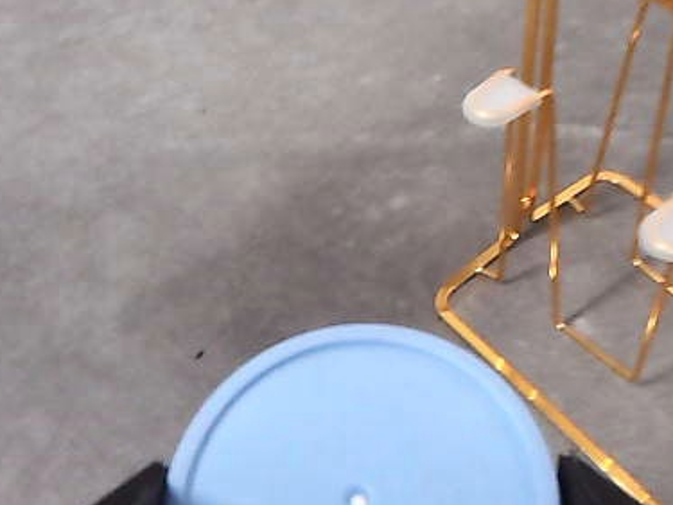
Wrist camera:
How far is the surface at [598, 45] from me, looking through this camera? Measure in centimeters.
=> 49.6 cm
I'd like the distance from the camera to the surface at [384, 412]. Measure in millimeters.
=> 115 mm
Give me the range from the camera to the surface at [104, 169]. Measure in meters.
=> 0.498 m
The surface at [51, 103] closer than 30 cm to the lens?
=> Nope
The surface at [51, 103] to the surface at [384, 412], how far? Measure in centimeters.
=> 48.4 cm
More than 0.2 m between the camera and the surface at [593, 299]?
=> Yep
